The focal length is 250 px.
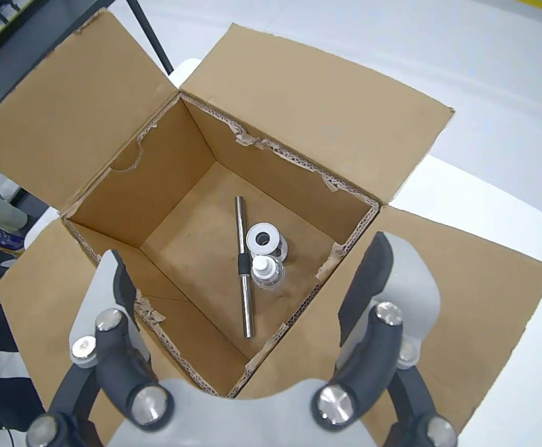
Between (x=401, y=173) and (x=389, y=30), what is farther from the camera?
(x=389, y=30)

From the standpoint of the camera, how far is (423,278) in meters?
0.081

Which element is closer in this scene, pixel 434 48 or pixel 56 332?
pixel 56 332

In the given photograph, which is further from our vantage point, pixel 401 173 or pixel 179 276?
pixel 179 276

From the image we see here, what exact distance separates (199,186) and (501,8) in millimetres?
2061

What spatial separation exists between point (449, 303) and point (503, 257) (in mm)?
52

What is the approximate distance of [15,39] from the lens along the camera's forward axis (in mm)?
522

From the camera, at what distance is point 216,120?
12.29 inches

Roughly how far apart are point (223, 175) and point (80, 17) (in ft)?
1.676

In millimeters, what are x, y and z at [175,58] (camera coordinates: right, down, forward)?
(-609, -1048, 1511)

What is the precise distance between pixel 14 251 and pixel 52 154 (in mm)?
616

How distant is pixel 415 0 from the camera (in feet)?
4.671

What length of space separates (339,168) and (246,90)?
0.510 feet

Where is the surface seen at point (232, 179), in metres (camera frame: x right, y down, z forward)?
(-0.072, -0.075, 0.444)

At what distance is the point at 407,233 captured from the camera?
8.40 inches

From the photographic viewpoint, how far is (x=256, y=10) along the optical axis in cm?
159.2

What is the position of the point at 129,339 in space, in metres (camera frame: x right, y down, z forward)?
(-0.043, 0.036, 0.073)

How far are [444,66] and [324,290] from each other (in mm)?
1554

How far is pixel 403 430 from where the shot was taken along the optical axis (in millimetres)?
69

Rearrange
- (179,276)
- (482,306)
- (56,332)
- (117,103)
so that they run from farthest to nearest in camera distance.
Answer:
1. (179,276)
2. (117,103)
3. (56,332)
4. (482,306)

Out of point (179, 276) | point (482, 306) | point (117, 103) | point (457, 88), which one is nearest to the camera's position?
point (482, 306)

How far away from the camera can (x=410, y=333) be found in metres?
0.079

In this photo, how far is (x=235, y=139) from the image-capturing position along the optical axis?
0.319 metres
